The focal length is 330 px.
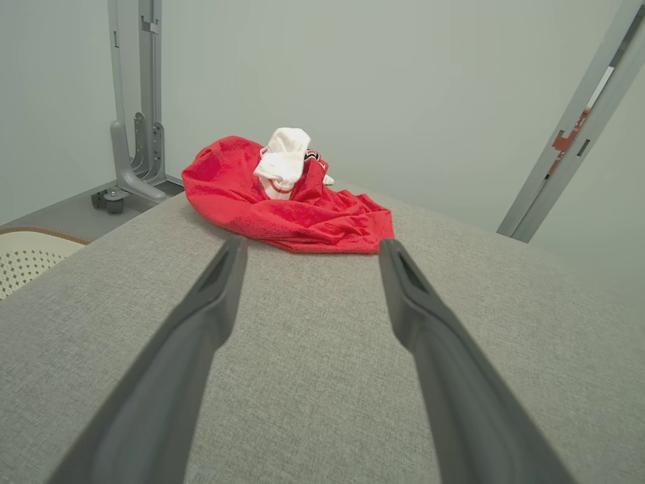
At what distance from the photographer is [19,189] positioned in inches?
25.80

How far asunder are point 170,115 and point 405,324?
3.397 ft

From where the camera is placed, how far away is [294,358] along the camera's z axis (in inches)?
9.38

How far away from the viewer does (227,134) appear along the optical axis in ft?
2.930

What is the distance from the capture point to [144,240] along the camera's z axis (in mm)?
311

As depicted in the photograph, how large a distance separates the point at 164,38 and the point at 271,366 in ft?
3.093

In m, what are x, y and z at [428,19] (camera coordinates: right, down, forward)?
(0.213, -0.445, 0.639)

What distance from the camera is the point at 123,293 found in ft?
0.832

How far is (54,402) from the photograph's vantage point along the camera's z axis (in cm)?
18.6

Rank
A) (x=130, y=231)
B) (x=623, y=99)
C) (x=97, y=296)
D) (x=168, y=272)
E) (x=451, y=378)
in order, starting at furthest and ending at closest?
(x=623, y=99) > (x=130, y=231) > (x=168, y=272) > (x=97, y=296) > (x=451, y=378)

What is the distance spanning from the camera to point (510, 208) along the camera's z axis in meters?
0.761

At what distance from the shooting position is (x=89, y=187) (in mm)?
820

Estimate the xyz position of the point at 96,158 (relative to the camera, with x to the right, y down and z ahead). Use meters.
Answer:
(-0.591, -0.219, 0.812)

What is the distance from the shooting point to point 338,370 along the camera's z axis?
23.8cm

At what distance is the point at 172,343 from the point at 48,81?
867 millimetres

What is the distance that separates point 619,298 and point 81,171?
3.513 ft

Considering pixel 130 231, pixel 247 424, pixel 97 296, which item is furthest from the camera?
pixel 130 231

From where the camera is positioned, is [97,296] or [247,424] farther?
[97,296]

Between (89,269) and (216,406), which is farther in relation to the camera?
(89,269)

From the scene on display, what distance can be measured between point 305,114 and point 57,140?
22.96 inches

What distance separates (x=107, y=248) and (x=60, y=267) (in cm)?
4.1

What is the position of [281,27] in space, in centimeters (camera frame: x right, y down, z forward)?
(-9.1, -49.4, 72.5)

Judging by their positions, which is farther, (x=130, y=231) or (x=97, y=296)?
(x=130, y=231)
